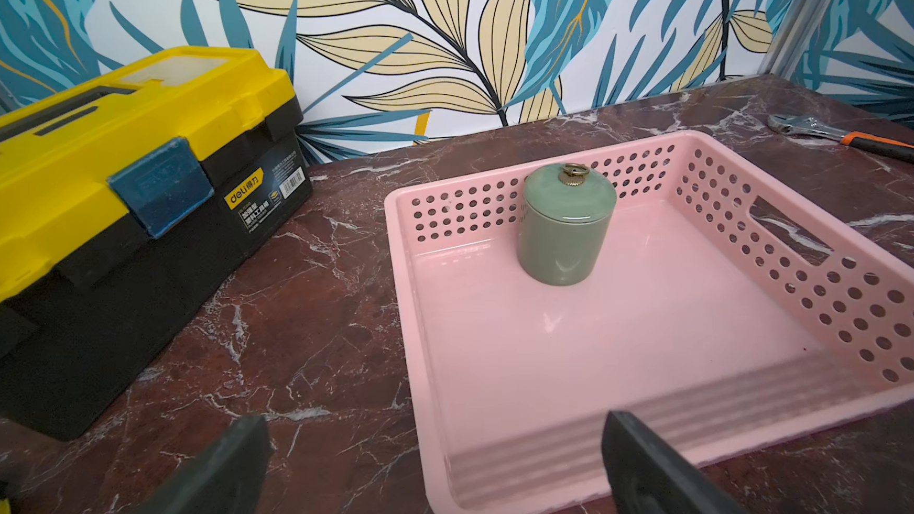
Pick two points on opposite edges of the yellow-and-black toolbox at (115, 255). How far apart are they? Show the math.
Physical span ≈ 24.1 cm
Edge pixels: (51, 96), (156, 354)
Apparent span = √((156 − 51)² + (354 − 96)²) = 279 px
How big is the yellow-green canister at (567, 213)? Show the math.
Physical span ≈ 10.9 cm
Edge pixels: (560, 285), (573, 163)
Apparent span = √((573 − 560)² + (285 − 163)²) = 123 px
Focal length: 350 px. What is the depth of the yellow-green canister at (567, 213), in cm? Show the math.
Distance = focal length × physical span ÷ apparent span = 350 × 10.9 ÷ 123 = 31.0 cm
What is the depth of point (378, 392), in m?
0.29
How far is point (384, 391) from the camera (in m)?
0.29
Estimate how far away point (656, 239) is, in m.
0.38
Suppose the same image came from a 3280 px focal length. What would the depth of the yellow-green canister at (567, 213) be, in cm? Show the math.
Distance = focal length × physical span ÷ apparent span = 3280 × 10.9 ÷ 123 = 290.7 cm
